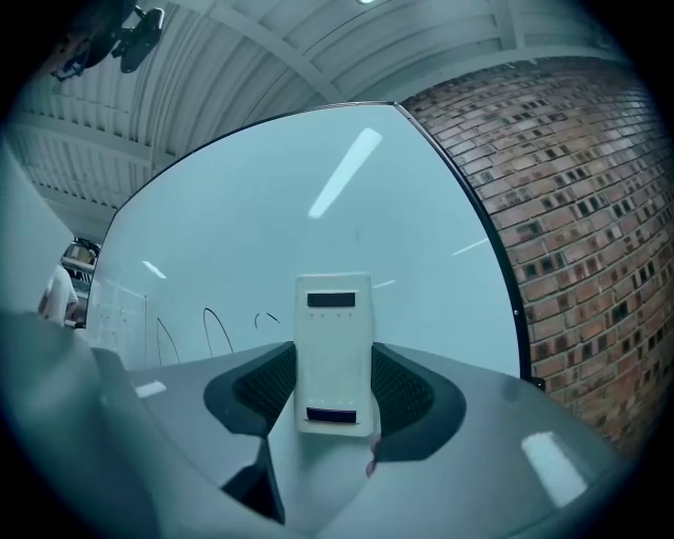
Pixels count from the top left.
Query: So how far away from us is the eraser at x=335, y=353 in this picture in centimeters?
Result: ~7.3 centimeters.
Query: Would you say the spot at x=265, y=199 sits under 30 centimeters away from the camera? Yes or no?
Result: Yes.
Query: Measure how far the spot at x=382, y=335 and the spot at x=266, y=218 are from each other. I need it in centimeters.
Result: ~17.5 centimeters.
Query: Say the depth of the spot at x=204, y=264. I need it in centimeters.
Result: ~16.0 centimeters.
